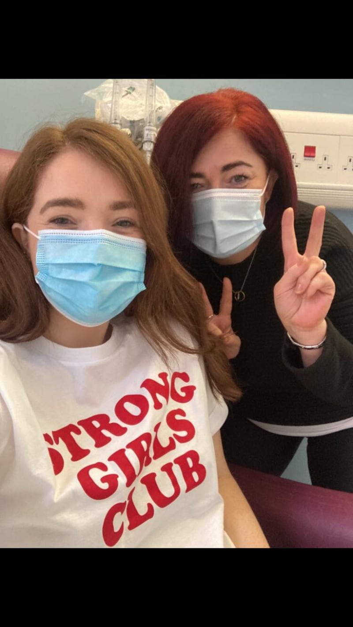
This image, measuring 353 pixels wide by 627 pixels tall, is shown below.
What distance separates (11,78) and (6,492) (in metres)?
1.21

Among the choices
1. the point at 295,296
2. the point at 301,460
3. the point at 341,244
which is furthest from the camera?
the point at 301,460

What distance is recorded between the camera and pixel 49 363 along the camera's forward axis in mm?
918

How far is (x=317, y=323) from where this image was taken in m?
1.01

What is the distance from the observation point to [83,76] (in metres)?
1.51

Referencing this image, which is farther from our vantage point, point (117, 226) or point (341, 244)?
point (341, 244)

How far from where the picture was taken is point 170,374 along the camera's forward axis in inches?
40.0

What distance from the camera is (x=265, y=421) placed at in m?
1.36

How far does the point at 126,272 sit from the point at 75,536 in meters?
0.45

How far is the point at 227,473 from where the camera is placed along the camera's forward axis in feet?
3.43

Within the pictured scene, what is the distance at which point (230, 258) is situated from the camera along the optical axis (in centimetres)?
125

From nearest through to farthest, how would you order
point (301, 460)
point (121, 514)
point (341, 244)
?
point (121, 514) < point (341, 244) < point (301, 460)

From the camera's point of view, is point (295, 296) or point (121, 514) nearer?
point (121, 514)

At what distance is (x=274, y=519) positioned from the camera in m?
1.00

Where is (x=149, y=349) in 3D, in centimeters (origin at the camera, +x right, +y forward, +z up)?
(-5, 104, -7)

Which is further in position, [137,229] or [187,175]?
[187,175]

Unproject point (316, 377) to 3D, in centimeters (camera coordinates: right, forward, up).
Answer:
(29, 104, -13)

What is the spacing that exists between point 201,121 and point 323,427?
0.80m

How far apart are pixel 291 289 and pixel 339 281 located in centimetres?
22

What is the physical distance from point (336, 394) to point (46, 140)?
798 millimetres

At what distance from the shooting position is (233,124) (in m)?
1.10

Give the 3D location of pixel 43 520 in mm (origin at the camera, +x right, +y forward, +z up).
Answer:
(-210, 794, -325)

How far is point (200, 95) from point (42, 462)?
847 millimetres
